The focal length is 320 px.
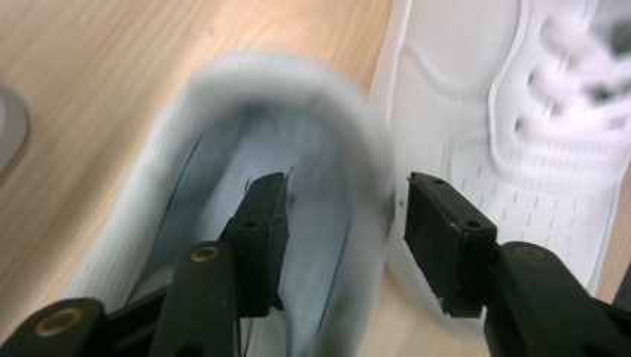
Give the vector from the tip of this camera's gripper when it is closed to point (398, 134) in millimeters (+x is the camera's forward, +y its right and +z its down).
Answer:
(26, 26, -27)

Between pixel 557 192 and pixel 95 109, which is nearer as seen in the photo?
pixel 557 192

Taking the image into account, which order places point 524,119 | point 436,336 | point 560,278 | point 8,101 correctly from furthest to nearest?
1. point 436,336
2. point 8,101
3. point 524,119
4. point 560,278

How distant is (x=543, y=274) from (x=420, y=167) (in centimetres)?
7.4

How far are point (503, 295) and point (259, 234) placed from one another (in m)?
0.051

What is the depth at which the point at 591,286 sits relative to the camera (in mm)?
132

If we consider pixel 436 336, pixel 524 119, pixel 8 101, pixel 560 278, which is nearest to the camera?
pixel 560 278

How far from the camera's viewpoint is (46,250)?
0.149 m

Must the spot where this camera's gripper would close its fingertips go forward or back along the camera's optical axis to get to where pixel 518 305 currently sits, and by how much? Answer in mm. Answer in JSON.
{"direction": "back", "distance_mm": 56}

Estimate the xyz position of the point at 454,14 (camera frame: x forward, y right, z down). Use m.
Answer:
(0.123, 0.053, -0.063)

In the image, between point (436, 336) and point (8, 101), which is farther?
point (436, 336)

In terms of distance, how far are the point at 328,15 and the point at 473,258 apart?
153 millimetres

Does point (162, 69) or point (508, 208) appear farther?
point (162, 69)

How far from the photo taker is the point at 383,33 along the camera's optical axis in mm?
182

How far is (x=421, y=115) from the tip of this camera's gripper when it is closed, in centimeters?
5.1

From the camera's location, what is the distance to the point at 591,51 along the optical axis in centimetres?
10.4

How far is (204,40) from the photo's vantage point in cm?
16.5

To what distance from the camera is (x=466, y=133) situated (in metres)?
0.120

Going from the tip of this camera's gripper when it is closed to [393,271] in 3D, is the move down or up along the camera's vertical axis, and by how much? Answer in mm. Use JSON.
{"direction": "down", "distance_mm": 44}

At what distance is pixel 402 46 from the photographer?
0.145 m

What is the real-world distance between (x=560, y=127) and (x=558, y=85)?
0.014 metres

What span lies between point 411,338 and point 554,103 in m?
0.137

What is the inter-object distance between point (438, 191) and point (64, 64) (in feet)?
0.578

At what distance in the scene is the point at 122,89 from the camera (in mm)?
157

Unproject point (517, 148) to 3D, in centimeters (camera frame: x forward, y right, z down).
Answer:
(11.4, 7.2, -1.1)

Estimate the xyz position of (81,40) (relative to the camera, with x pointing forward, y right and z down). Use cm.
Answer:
(15.4, -11.3, -6.7)

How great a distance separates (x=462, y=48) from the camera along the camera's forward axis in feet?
0.397
